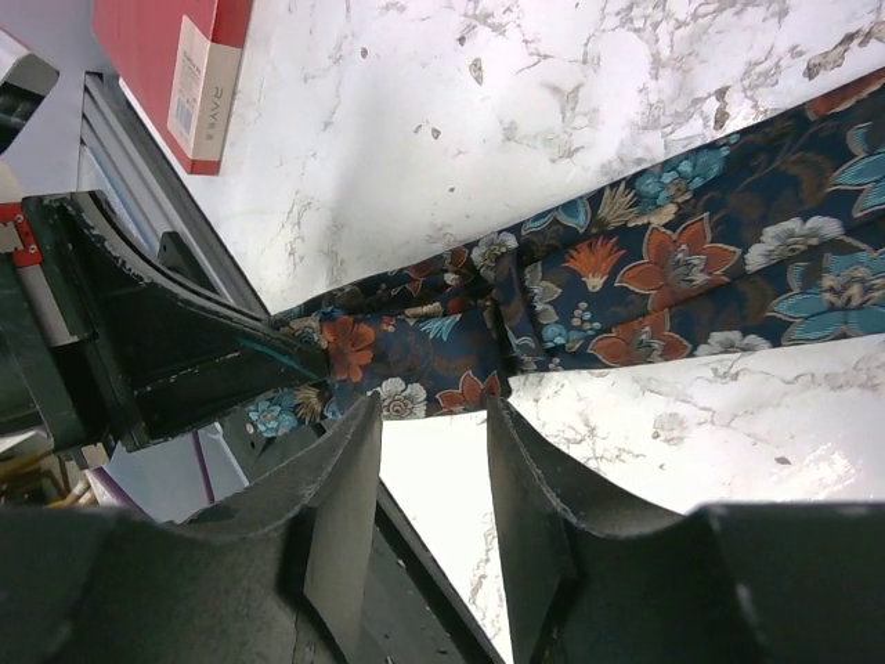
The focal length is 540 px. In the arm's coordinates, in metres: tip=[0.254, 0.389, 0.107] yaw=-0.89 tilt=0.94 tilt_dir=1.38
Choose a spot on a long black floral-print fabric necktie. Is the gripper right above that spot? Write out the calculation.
Long black floral-print fabric necktie: at (741, 245)
Spot straight below the gripper: (576, 352)
Error right in the image ≈ 0.055 m
Error up in the image ≈ 0.043 m
Image right, in the arm's axes = (cos(yaw), sin(yaw)) = (cos(-0.89), sin(-0.89)) = (0.629, -0.777)
Image up, in the arm's axes = (-sin(yaw), cos(yaw)) = (0.777, 0.629)
Move = error right × image right + error up × image up = 0.055 × (0.629, -0.777) + 0.043 × (0.777, 0.629) = (0.068, -0.016) m
Goal = tip + move = (0.254, 0.389) + (0.068, -0.016) = (0.322, 0.373) m
Length of the move = √(0.068² + (-0.016)²) = 0.070 m
Lined up (within 0.02 m)? 0.070 ≥ 0.02, so no
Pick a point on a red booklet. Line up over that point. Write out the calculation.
Red booklet: at (173, 49)
Spot straight below the gripper: (576, 352)
Error right in the image ≈ -0.298 m
Error up in the image ≈ 0.167 m
Image right, in the arm's axes = (cos(yaw), sin(yaw)) = (cos(-0.89), sin(-0.89)) = (0.629, -0.777)
Image up, in the arm's axes = (-sin(yaw), cos(yaw)) = (0.777, 0.629)
Move = error right × image right + error up × image up = -0.298 × (0.629, -0.777) + 0.167 × (0.777, 0.629) = (-0.058, 0.337) m
Goal = tip + move = (0.254, 0.389) + (-0.058, 0.337) = (0.196, 0.726) m
Length of the move = √((-0.058)² + 0.337²) = 0.342 m
Lined up to begin with (within 0.02 m)? 0.342 ≥ 0.02, so no
